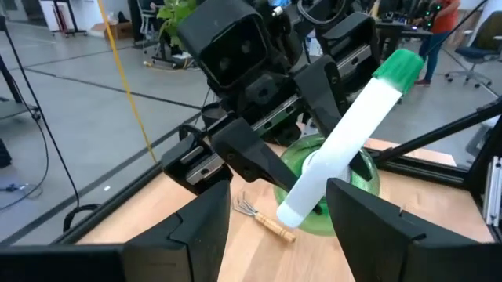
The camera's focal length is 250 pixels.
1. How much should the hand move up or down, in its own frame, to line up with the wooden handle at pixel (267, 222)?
26.2 cm down
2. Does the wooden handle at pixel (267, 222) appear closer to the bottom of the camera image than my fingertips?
Yes
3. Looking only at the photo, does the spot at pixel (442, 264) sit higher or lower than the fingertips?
Lower
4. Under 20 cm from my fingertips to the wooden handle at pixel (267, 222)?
No
